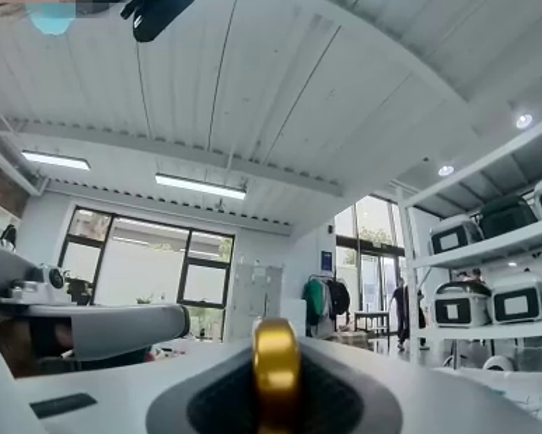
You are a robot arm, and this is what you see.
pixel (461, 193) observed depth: 109.6 centimetres
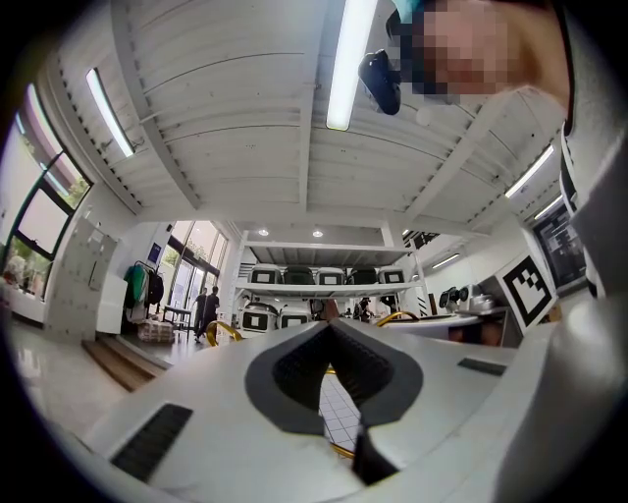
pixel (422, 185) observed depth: 190.6 centimetres
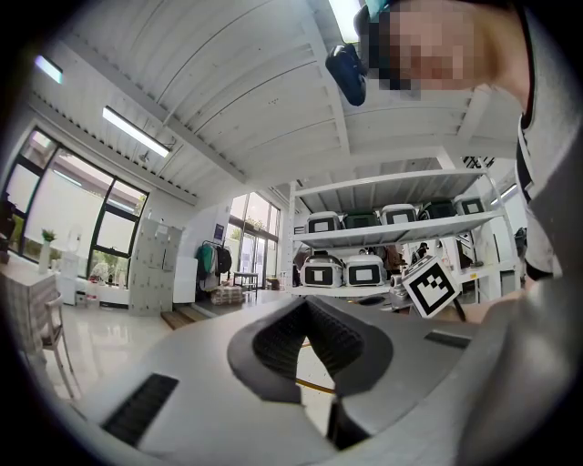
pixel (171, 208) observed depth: 237.9 centimetres
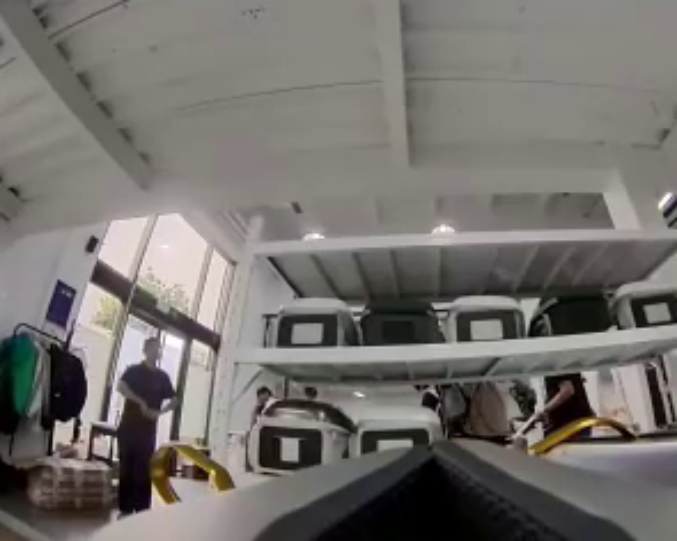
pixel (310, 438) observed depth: 106.6 centimetres
